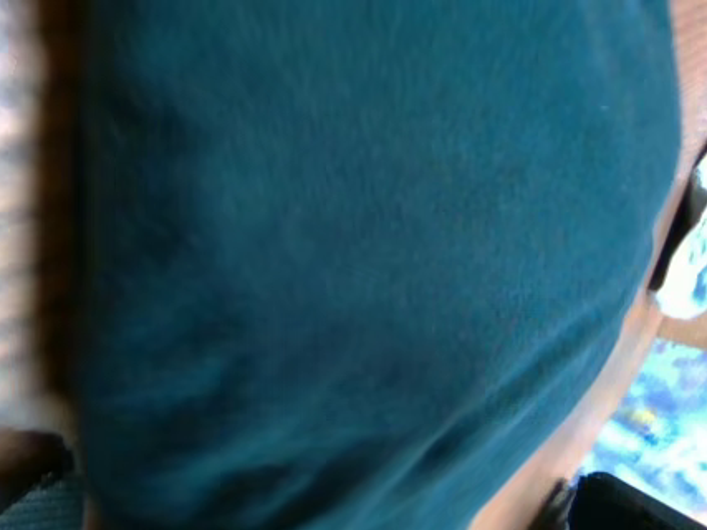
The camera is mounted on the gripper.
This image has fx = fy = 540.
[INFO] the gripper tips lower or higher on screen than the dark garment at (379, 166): lower
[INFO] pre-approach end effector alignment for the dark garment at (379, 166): 8 mm to the right and 55 mm up
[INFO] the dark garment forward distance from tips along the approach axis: 8 mm
